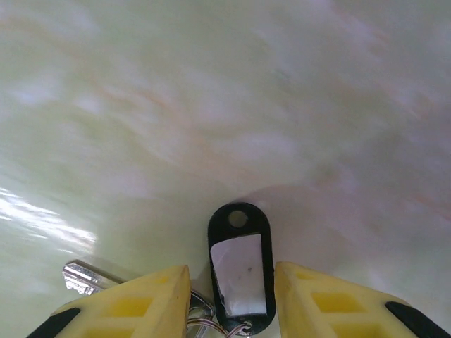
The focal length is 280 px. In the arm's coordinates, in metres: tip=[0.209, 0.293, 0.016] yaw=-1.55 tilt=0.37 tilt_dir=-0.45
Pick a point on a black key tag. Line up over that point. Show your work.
Black key tag: pixel (242, 264)
Where the gripper would land: (232, 276)
Gap right in the picture ≈ 0.003 m
Gap up in the picture ≈ 0.004 m
Picture right, in the arm's axes = (cos(yaw), sin(yaw)) = (cos(-1.55), sin(-1.55)) = (0.021, -1.000)
Picture up, in the arm's axes = (-sin(yaw), cos(yaw)) = (1.000, 0.021)
Move = gap right × picture right + gap up × picture up = 0.003 × (0.021, -1.000) + 0.004 × (1.000, 0.021) = (0.004, -0.003) m
New position = tip + move = (0.209, 0.293) + (0.004, -0.003) = (0.213, 0.290) m
Length of the move = √(0.004² + (-0.003)²) = 0.005 m
Lined up before the move (within 0.02 m)? 0.005 < 0.02, so yes
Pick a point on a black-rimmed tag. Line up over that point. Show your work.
Black-rimmed tag: pixel (237, 221)
Where the gripper would land: (232, 276)
Gap right in the picture ≈ 0.002 m
Gap up in the picture ≈ 0.018 m
Picture right, in the arm's axes = (cos(yaw), sin(yaw)) = (cos(-1.55), sin(-1.55)) = (0.021, -1.000)
Picture up, in the arm's axes = (-sin(yaw), cos(yaw)) = (1.000, 0.021)
Move = gap right × picture right + gap up × picture up = 0.002 × (0.021, -1.000) + 0.018 × (1.000, 0.021) = (0.018, -0.002) m
New position = tip + move = (0.209, 0.293) + (0.018, -0.002) = (0.227, 0.291) m
Length of the move = √(0.018² + (-0.002)²) = 0.018 m
Lined up before the move (within 0.02 m)? 0.018 < 0.02, so yes
